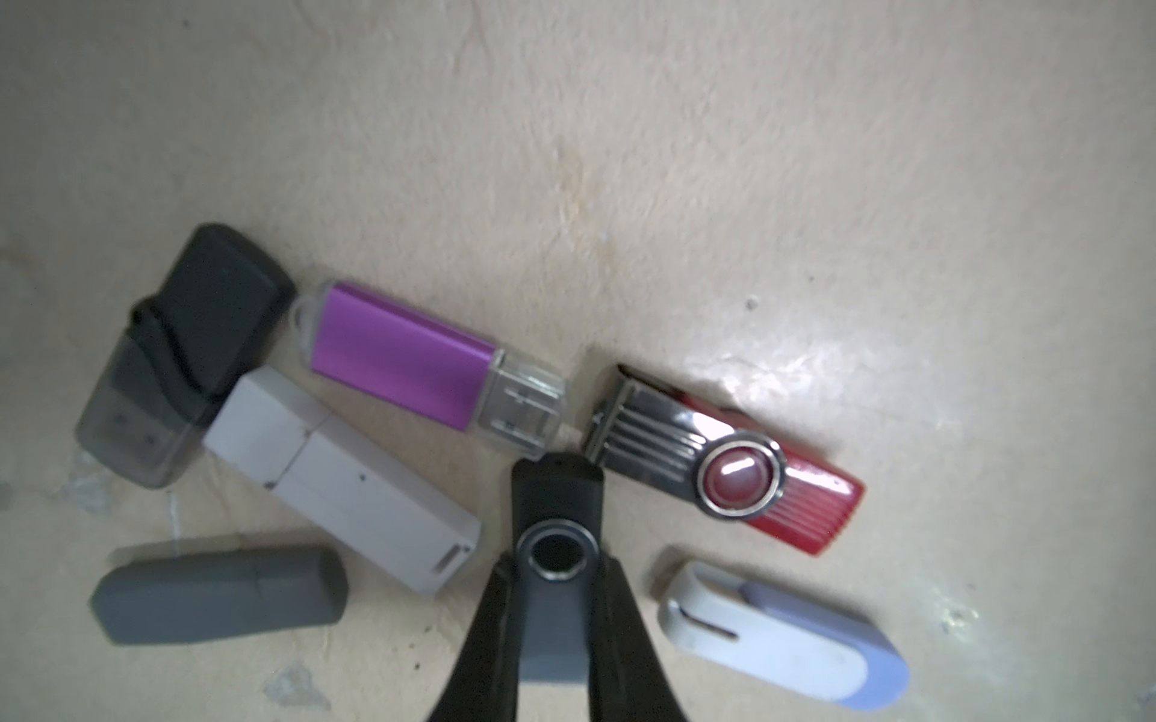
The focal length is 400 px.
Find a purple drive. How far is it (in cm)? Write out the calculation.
Position in the image: (399, 357)
Edges: (305, 315), (560, 419)
Size in the image = sqrt((560 - 305)^2 + (419 - 315)^2) = 275 px
Physical size ≈ 5.0 cm
Depth = focal length * physical size / size in the image = 400 * 5.0 / 275 = 7.3 cm
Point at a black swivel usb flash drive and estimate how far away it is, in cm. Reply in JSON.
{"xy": [556, 500], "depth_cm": 7.8}
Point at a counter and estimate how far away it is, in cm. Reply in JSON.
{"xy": [750, 156], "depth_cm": 6.8}
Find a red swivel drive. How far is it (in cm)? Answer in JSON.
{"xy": [739, 468], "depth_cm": 7.5}
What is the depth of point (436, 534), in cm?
8.2
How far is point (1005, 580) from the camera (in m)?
0.092
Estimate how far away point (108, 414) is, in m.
0.075
